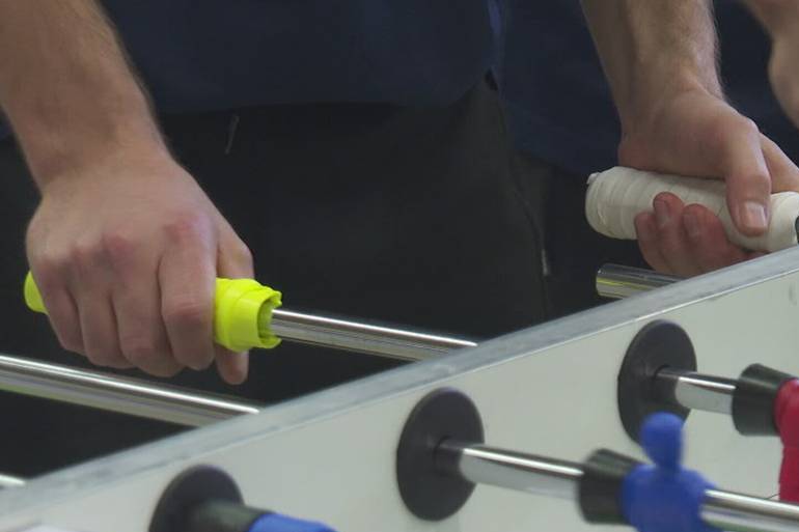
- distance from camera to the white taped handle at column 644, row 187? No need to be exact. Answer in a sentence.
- In this image, the depth of the white taped handle at column 644, row 187 is roughly 1.6 m.
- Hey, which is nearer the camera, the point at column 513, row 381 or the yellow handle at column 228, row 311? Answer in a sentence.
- Weighing the point at column 513, row 381 against the yellow handle at column 228, row 311 for camera distance, the nearer is the point at column 513, row 381.
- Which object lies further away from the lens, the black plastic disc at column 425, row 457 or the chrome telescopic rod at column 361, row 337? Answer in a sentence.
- Comparing the black plastic disc at column 425, row 457 with the chrome telescopic rod at column 361, row 337, the object at greater depth is the chrome telescopic rod.
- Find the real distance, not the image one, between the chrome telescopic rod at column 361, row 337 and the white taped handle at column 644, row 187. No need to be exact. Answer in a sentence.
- Going straight from the chrome telescopic rod at column 361, row 337 to the white taped handle at column 644, row 187 covers 0.3 m.
